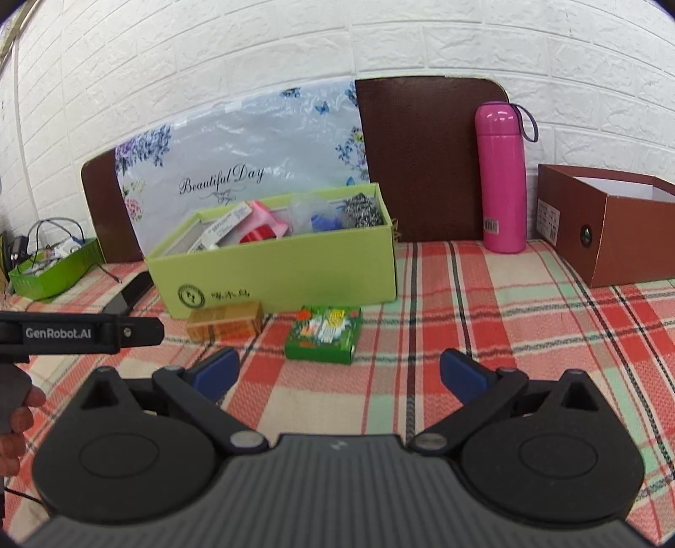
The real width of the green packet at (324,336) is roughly 6.2 cm.
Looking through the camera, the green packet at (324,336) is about 27.4 cm away.
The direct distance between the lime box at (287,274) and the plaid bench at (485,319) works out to 20.1 cm.
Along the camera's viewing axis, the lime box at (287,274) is 31.3 cm out.
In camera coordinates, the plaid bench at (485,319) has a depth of 27.8 cm.
